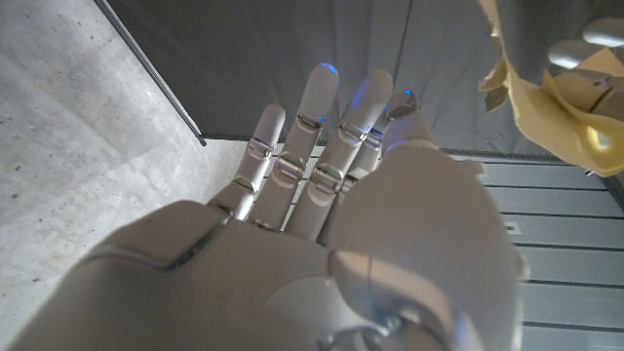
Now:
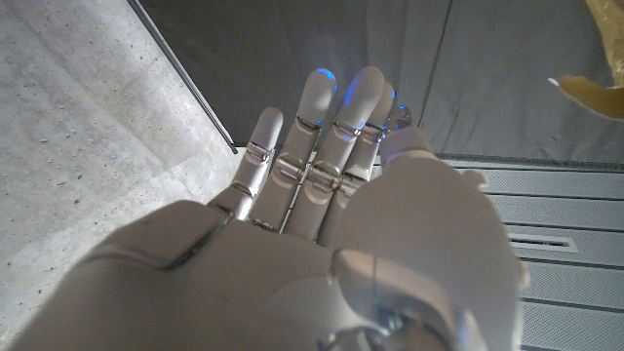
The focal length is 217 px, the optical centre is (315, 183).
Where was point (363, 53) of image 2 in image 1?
[332, 46]
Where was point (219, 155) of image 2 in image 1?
[186, 147]
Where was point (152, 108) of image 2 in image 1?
[107, 94]
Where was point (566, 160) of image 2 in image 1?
[510, 153]
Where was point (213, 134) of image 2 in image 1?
[178, 124]
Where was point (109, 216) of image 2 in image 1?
[57, 212]
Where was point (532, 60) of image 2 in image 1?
[482, 62]
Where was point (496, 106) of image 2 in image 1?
[453, 103]
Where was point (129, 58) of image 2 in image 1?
[76, 36]
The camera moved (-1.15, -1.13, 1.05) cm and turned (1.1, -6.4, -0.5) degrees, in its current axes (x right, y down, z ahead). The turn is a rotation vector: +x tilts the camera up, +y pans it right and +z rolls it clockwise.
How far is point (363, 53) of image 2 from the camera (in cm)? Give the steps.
In image 1: (332, 46)
Lens distortion: small, but non-square pixels can throw off triangulation
Depth by eye ≈ 55.7 cm
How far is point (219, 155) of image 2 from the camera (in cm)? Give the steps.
In image 1: (186, 147)
Lens distortion: small
Corrected for the turn = (186, 147) rotated by (-1.1, 6.4, 0.5) degrees = (217, 152)
Parallax in y = 152 - 155 = -3 px, too small to triangulate
Depth by eye ≈ 109.5 cm
